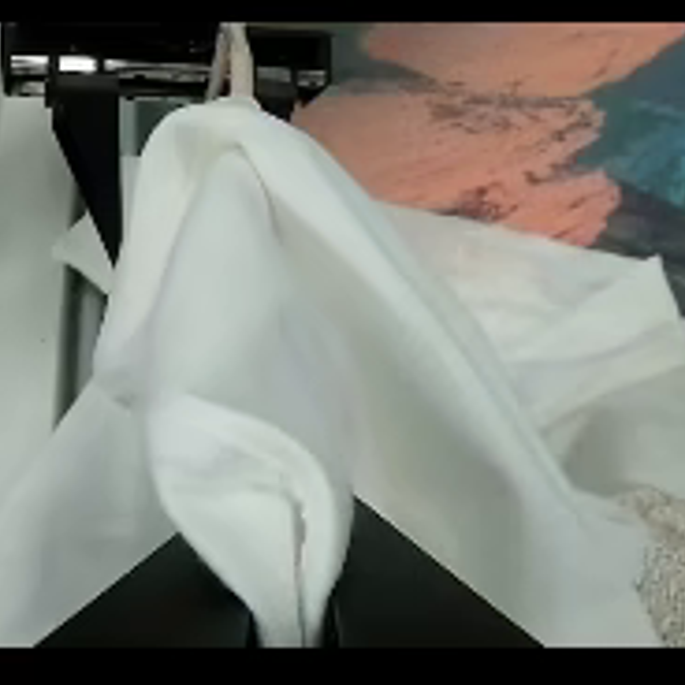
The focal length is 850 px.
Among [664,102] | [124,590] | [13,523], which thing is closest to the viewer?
[124,590]

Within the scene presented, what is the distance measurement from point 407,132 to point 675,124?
0.510 feet

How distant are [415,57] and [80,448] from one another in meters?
0.36

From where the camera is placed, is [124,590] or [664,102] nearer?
[124,590]

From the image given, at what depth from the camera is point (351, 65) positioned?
1.999 feet

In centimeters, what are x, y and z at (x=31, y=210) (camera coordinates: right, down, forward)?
(-20.5, -8.7, 55.4)

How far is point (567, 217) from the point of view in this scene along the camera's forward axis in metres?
0.48

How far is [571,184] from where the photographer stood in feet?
1.63

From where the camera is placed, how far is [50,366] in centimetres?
45.8

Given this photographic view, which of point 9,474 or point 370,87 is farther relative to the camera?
point 370,87

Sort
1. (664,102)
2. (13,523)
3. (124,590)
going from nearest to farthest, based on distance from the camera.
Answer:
(124,590)
(13,523)
(664,102)

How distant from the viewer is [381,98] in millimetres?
577

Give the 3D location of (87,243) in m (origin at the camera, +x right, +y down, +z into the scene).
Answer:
(-0.155, -0.060, 0.514)

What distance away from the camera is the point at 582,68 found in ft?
1.87

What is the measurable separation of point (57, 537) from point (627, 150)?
37.9 cm

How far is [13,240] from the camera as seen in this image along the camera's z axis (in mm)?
537

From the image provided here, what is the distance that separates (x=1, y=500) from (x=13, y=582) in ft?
0.16

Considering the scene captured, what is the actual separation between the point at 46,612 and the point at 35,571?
0.02 metres

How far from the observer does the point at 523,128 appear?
53.6 centimetres

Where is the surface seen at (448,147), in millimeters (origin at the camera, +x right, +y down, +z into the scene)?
(64, -119, 533)

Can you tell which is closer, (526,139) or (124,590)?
(124,590)

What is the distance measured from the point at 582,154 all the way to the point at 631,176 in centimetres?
3.3

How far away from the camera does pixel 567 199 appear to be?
489 mm
